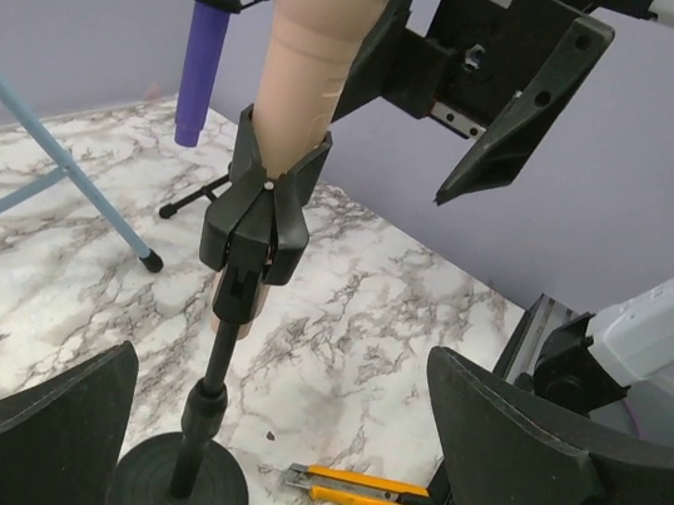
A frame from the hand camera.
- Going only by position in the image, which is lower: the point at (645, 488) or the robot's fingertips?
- The point at (645, 488).
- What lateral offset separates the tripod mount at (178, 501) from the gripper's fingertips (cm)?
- 8.7 centimetres left.
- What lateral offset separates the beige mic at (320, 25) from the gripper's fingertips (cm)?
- 1.3 centimetres right.
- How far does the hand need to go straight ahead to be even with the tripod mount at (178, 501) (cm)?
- Around 3.6 centimetres.
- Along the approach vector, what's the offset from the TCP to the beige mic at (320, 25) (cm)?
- Around 10.5 centimetres.
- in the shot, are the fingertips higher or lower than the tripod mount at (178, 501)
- Higher.
